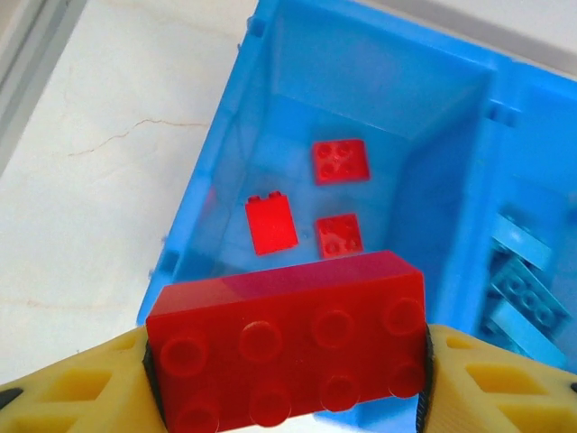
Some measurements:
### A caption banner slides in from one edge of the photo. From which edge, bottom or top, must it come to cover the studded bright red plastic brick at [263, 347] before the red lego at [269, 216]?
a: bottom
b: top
a

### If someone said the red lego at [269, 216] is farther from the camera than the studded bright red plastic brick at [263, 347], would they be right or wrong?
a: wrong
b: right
b

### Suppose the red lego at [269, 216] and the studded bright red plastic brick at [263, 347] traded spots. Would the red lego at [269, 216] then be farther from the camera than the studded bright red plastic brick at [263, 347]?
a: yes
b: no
b

